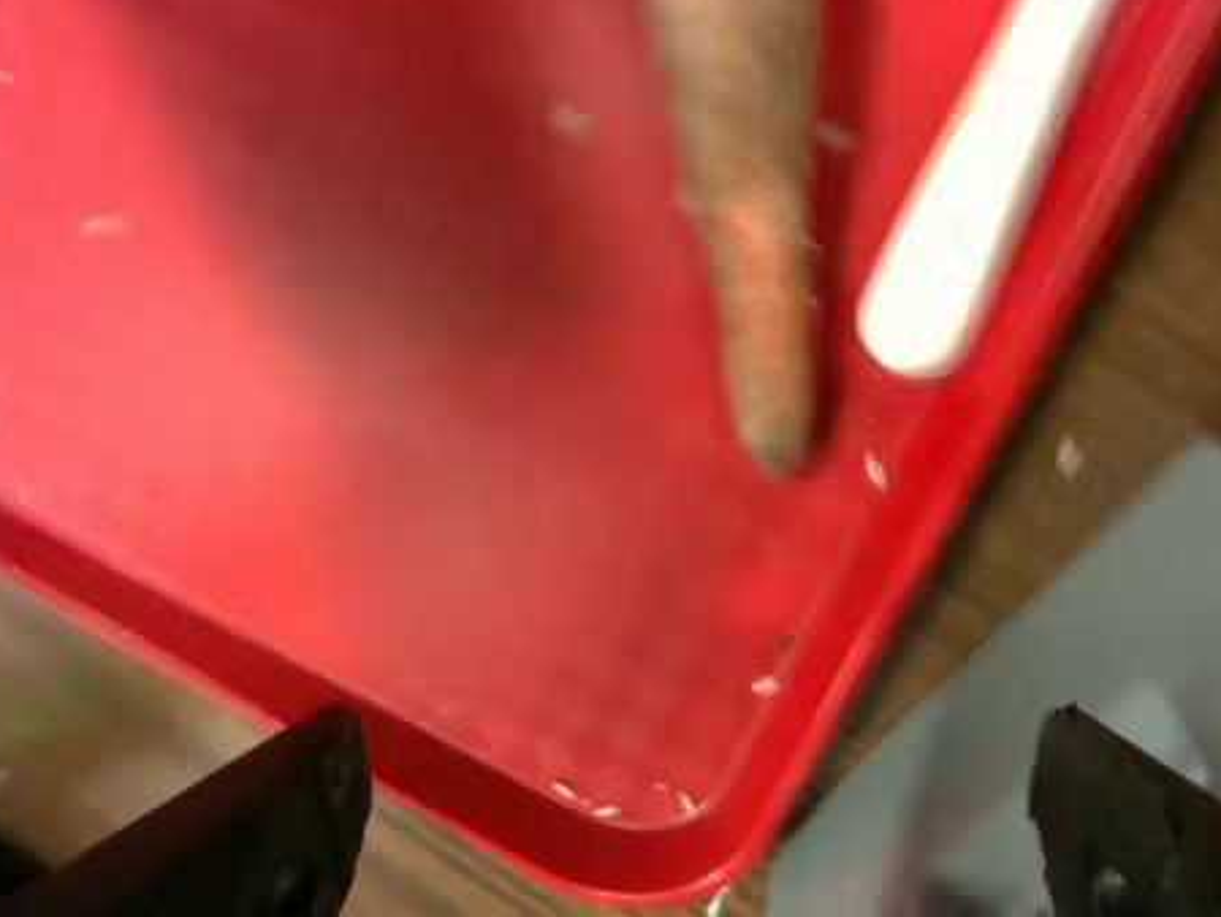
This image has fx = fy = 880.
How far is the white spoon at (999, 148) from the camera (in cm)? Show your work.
Real size ≈ 2.0 cm
Edges: (948, 126), (1043, 168)
Apparent size = √((1043 - 948)² + (168 - 126)²) = 104 px
Distance from the camera = focal length × real size / apparent size = 880 × 2.0 / 104 = 16.9 cm
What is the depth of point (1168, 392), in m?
0.185
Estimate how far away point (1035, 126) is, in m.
0.167
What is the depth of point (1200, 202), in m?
0.174
